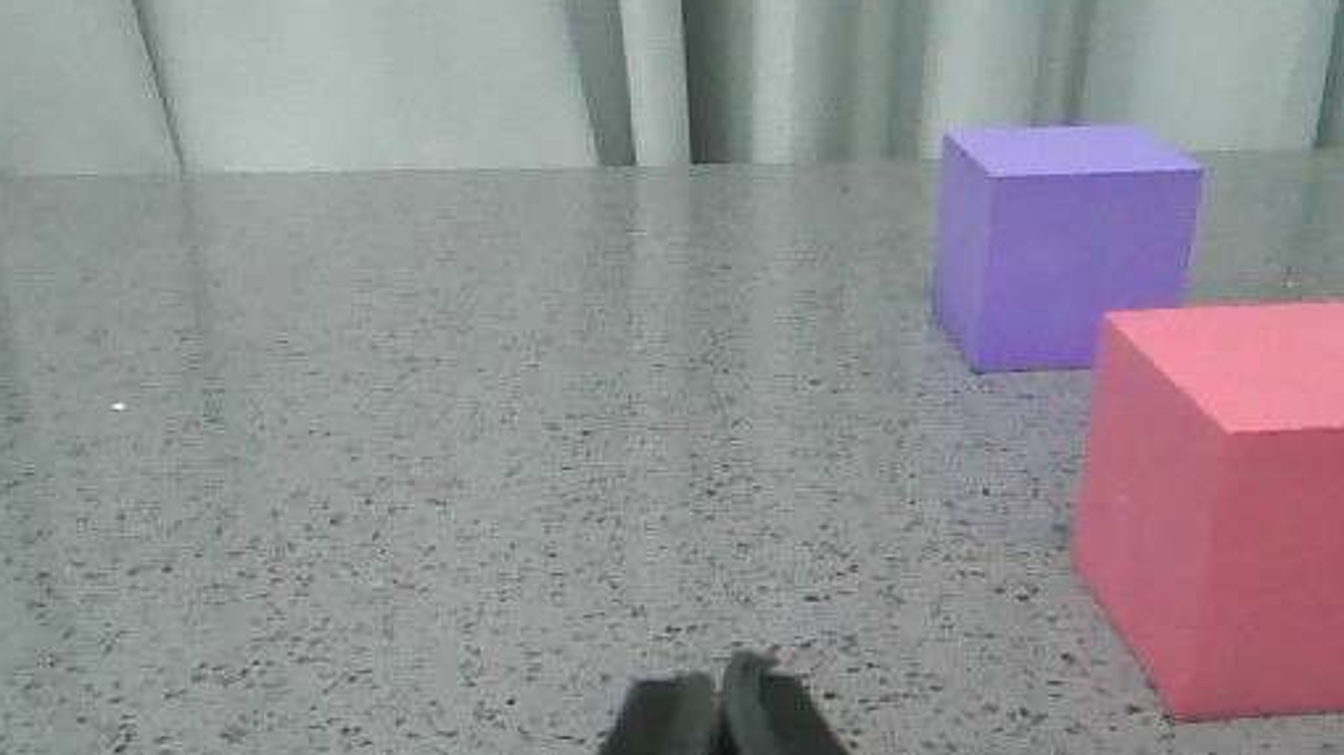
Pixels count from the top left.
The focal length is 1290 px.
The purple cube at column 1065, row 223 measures 3.0 inches across.
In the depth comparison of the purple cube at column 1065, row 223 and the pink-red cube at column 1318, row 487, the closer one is the pink-red cube.
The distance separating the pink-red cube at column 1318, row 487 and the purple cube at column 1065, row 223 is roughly 6.5 inches.
